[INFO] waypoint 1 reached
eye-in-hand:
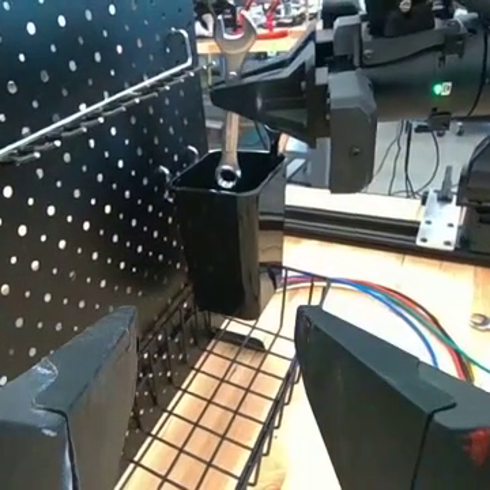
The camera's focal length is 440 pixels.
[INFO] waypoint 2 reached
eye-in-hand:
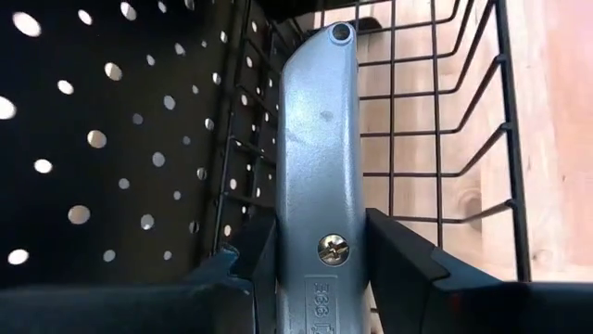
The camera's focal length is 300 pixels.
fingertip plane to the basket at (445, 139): 5 inches
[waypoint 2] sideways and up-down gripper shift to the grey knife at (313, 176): left: 0 inches and up: 1 inch
